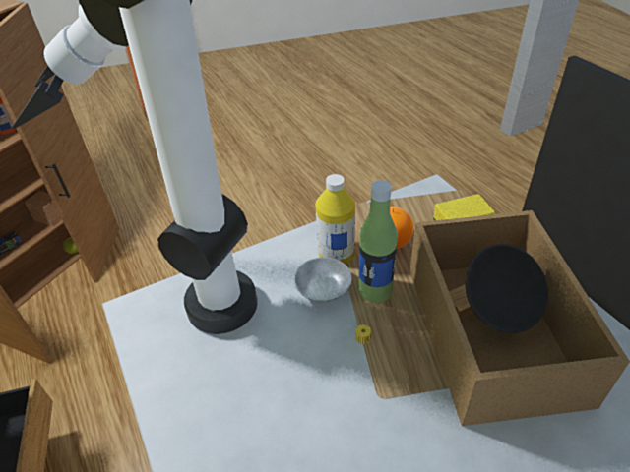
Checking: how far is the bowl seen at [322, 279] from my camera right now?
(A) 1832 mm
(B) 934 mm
B

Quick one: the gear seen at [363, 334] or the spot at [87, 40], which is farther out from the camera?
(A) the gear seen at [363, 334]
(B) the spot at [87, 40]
A

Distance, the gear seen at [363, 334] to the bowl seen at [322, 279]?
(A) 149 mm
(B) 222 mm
A

